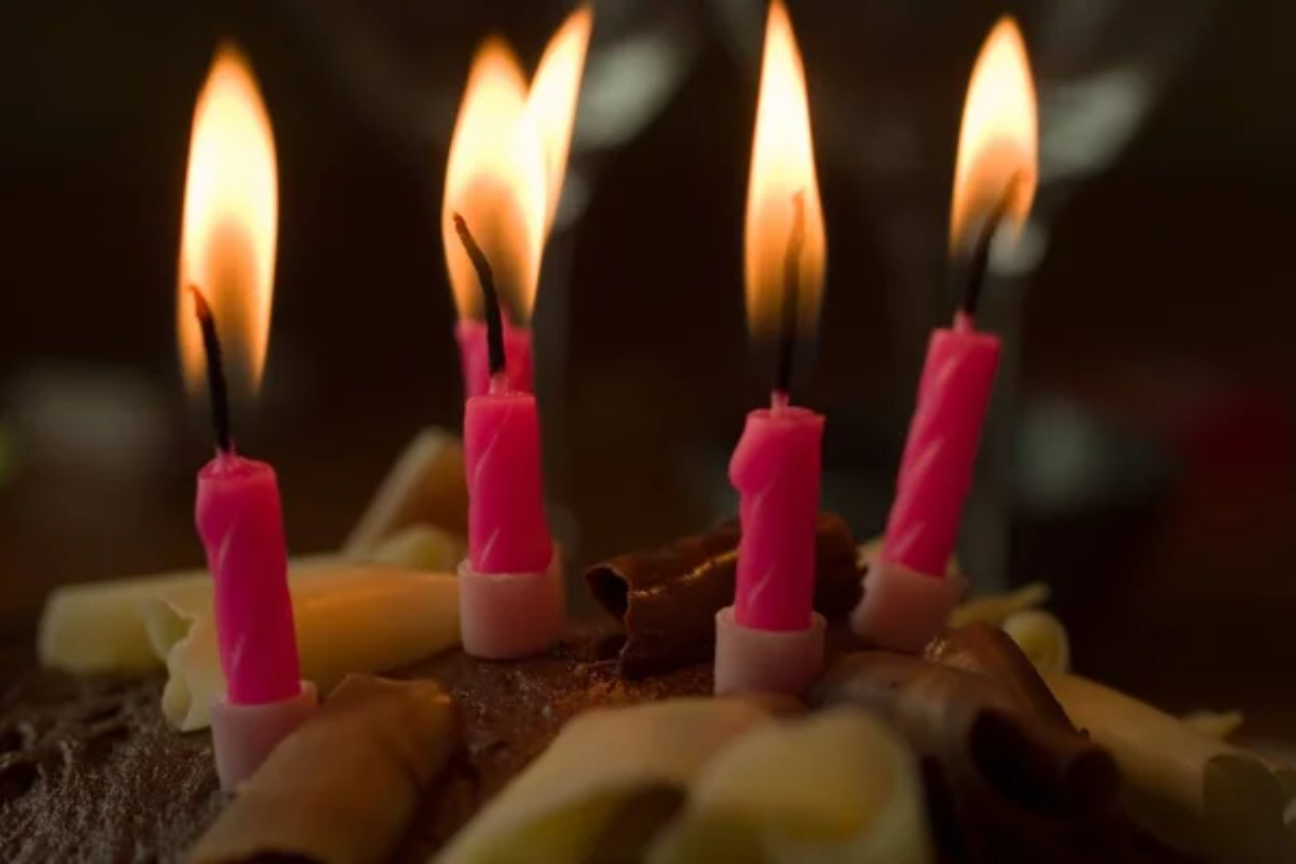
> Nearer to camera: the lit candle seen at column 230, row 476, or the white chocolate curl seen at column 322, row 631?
the lit candle
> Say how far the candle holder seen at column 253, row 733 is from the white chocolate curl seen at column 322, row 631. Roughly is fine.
2 cm
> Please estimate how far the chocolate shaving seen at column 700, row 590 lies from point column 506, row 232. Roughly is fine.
3 cm
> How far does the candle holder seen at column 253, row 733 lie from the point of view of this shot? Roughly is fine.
15 cm
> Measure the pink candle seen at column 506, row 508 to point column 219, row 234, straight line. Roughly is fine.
3 cm
